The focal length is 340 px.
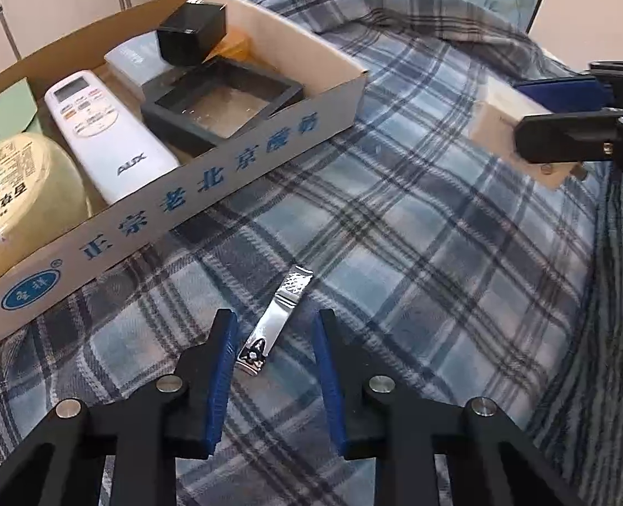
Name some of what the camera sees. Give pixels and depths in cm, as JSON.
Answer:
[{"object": "cardboard box", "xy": [220, 184], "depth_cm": 14.4}, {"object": "metal nail clipper", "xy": [292, 289], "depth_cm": 13.8}, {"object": "round yellow tin", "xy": [9, 201], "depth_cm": 8.9}, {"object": "black tray", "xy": [220, 106], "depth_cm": 18.1}, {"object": "black cube", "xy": [192, 31], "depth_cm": 15.6}, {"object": "white remote", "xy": [109, 139], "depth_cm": 14.9}]

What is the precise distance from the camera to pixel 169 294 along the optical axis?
0.422ft

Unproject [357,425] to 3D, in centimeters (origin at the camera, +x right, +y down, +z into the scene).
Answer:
(1.1, 3.8, 6.9)

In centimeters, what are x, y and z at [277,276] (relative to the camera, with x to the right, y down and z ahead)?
(-1.4, 1.0, 14.1)

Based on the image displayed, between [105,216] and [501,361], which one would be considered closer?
[105,216]

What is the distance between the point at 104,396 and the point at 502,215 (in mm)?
213

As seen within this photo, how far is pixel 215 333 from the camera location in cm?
10.2

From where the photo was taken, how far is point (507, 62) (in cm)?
25.2

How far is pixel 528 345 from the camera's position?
137 mm

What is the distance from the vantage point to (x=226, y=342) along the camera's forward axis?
99 millimetres

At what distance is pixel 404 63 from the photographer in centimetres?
24.4

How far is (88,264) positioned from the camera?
0.384ft

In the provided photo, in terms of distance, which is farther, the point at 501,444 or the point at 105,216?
the point at 105,216

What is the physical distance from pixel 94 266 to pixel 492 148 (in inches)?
6.81

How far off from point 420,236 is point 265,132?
0.284 ft

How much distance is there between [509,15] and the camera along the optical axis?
1608 mm

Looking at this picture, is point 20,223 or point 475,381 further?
point 475,381

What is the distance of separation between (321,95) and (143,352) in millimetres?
135
